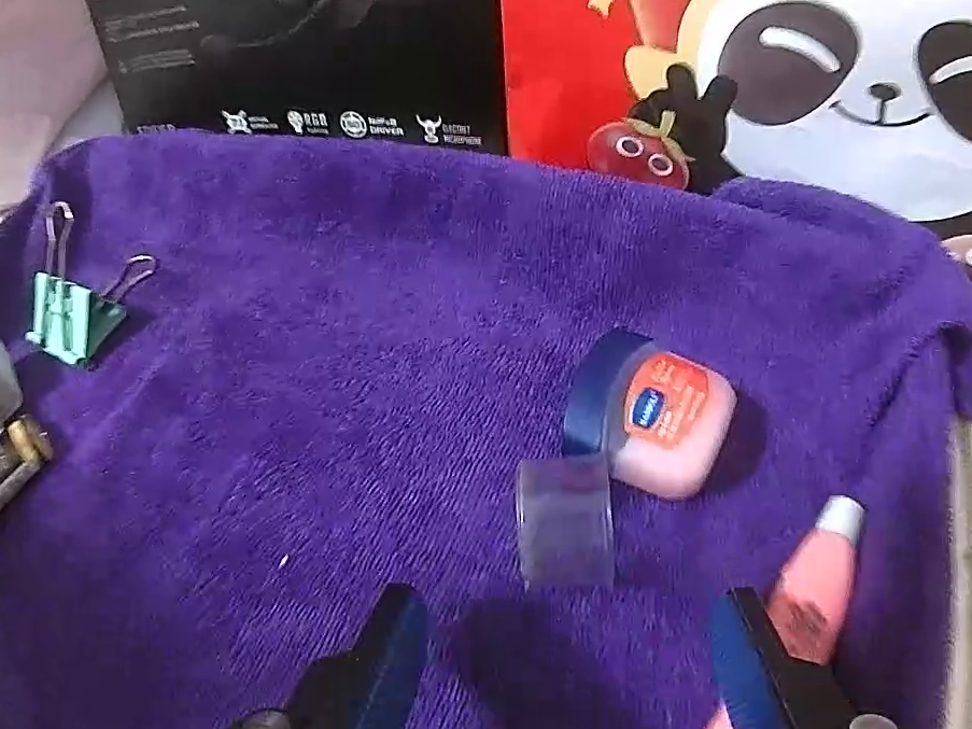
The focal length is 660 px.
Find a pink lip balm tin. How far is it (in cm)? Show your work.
Location: (643, 407)
Endpoints: (574, 380), (718, 450)
Span in pixels = √((718 - 574)² + (450 - 380)²) = 160 px
Actual span ≈ 3.6 cm
Depth = focal length · actual span / span in pixels = 660 · 3.6 / 160 = 14.8 cm
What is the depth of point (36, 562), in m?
0.139
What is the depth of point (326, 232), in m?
0.199
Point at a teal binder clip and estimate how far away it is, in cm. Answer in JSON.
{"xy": [74, 320], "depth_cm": 17.5}
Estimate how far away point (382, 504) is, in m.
0.153
